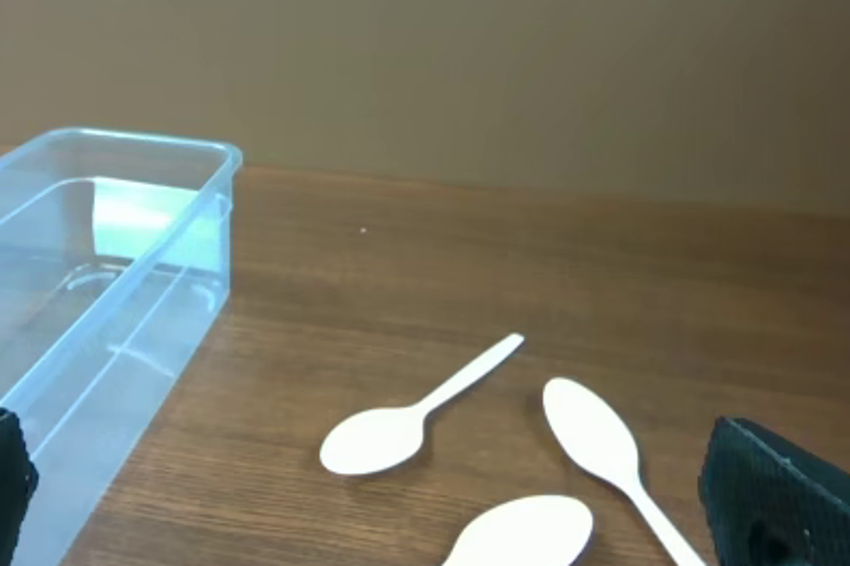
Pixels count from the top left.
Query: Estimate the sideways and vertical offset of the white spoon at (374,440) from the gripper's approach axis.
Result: right by 0.3 cm and down by 17.9 cm
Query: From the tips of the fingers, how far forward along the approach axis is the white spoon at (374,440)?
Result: 18.6 cm
